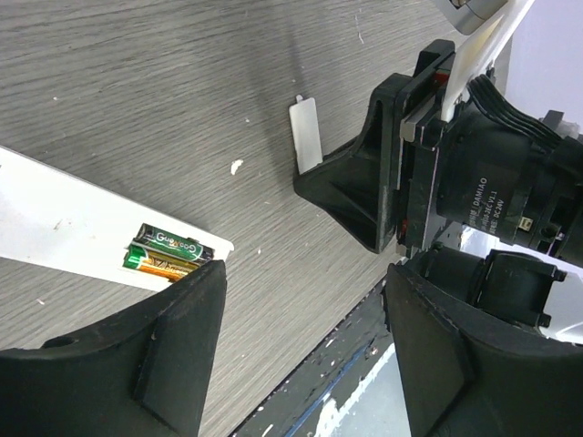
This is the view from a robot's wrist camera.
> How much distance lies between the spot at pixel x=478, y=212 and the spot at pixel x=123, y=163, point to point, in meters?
0.167m
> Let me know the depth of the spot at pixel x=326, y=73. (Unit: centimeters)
27.0cm
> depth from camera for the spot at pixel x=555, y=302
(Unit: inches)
14.5in
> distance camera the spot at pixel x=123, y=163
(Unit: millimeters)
184mm
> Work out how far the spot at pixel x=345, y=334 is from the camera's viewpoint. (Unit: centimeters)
38.7cm
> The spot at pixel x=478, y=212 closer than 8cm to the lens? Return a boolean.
False
